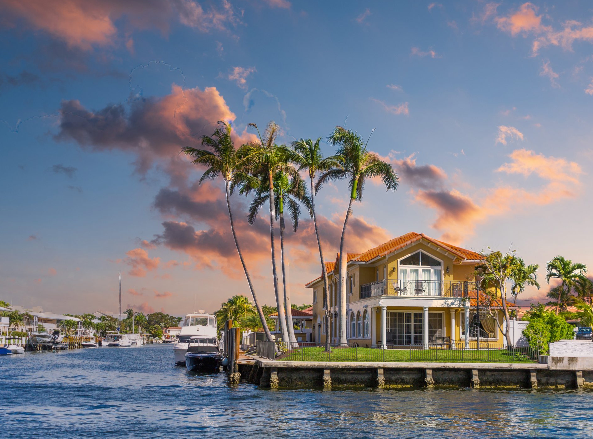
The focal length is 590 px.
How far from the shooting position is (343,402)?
28.9 metres

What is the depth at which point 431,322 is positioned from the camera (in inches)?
1921

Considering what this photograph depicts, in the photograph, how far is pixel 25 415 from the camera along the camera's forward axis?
2677 cm

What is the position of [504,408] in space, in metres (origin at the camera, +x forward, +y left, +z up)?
(27.01, -9.53, -8.68)

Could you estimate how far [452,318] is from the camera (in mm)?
46721

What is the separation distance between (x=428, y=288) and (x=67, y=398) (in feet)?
90.6

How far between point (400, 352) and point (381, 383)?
7693 mm

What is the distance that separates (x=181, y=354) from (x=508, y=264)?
3283cm

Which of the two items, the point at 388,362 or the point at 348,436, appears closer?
the point at 348,436

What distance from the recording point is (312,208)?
53.4 m

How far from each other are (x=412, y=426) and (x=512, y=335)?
77.3 ft

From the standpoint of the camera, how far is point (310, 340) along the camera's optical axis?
71196 mm

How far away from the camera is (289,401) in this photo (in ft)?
95.7

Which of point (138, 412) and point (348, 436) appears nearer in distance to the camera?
point (348, 436)

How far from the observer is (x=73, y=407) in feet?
95.9

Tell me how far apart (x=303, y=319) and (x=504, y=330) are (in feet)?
101

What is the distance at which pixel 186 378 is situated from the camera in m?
45.5

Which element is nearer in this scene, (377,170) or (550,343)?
(550,343)

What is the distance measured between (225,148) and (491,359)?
28.4 m

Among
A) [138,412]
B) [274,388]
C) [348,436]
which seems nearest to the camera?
[348,436]

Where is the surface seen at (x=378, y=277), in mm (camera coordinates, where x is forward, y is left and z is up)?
(50643, -7021, -5003)

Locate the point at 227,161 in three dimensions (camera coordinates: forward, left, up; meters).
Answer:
(52.45, 6.11, 5.16)

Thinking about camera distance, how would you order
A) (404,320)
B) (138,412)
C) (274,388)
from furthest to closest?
(404,320) > (274,388) > (138,412)
